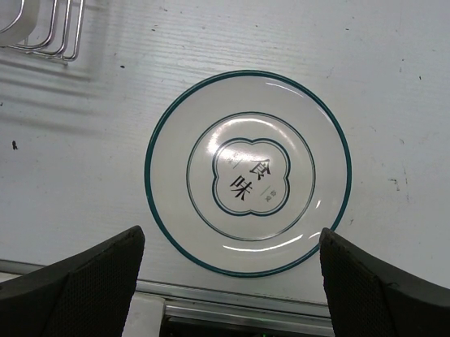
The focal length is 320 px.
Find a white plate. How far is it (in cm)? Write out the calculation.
Pixel: (248, 166)
Edge pixels: (180, 252), (314, 95)
Size in pixels = √((314 − 180)² + (252 − 95)²) = 206 px
Physical size ≈ 18.5 cm
Distance = focal length × physical size ÷ size in pixels = 320 × 18.5 ÷ 206 = 28.7 cm
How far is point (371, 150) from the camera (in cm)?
29.4
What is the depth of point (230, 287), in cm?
30.2
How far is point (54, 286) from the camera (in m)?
0.080
